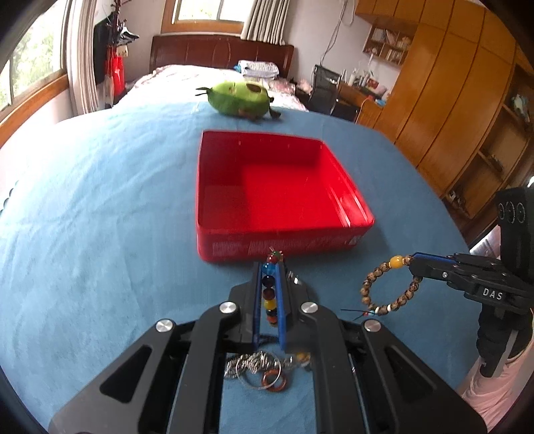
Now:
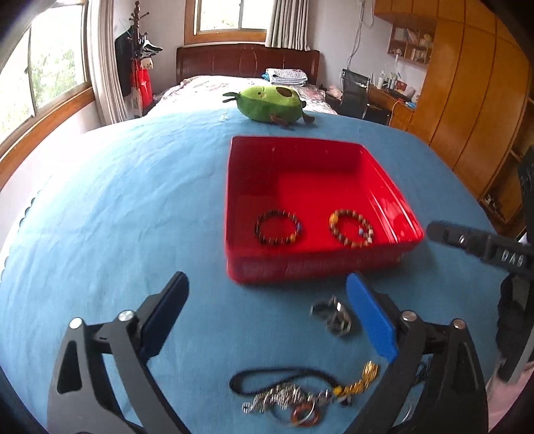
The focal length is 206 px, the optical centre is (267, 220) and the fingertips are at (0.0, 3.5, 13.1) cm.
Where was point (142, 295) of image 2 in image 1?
[122, 275]
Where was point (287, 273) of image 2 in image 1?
[249, 253]
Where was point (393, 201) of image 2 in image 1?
[348, 191]
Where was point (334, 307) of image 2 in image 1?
[292, 281]
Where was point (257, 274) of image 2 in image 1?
[224, 253]
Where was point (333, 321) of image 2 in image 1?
[292, 293]
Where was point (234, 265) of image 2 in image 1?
[204, 245]
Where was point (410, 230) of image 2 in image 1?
[361, 217]
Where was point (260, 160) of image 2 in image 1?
[227, 153]
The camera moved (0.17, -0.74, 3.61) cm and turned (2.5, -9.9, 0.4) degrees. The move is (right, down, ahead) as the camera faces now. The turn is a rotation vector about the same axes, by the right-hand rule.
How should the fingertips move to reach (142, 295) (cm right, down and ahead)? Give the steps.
Same point in image 1: (122, 275)
Lens distortion: too large to triangulate
Depth by eye ≈ 20.0 cm
Right of the camera ≈ -15.0 cm
Down from the camera ≈ 9.0 cm
From the fingertips = (right, down, depth) - fingertips = (-15.0, 9.0, 20.0) - (0.0, 3.5, 13.1) = (-15.0, 5.5, 6.9) cm
If I closed now, would that point be between the fingertips? no
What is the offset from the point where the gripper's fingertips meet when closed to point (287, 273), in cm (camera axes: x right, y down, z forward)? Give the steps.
Same point in image 1: (249, 253)
Lens distortion: too large to triangulate
Depth by eye ≈ 21.0 cm
Right of the camera ≈ 2.1 cm
Down from the camera ≈ 5.7 cm
From the fingertips = (right, down, depth) - fingertips = (2.1, 5.7, 21.0) - (0.0, 3.5, 13.1) = (2.1, 2.2, 7.9) cm
If I closed now, would that point be between the fingertips? no
